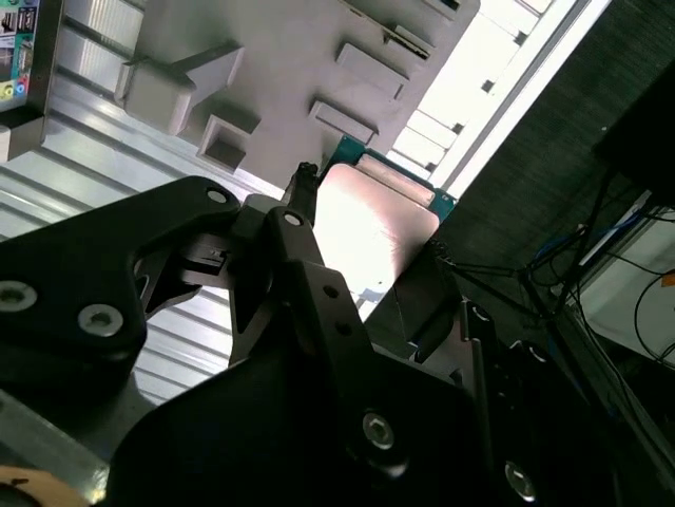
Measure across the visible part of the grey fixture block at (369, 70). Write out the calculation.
Actual span ~ 5.5 cm
Edges: (339, 52), (400, 89)
Apparent span = sqrt((400 - 339)**2 + (89 - 52)**2) = 71 px
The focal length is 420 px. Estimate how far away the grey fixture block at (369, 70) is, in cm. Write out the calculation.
Distance = focal length * actual span / apparent span = 420 * 5.5 / 71 = 32.5 cm
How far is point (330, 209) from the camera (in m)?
0.141
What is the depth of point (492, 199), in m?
1.279
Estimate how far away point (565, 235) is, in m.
1.327
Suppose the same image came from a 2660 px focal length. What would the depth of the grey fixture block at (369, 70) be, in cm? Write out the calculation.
Distance = focal length * actual span / apparent span = 2660 * 5.5 / 71 = 206.1 cm
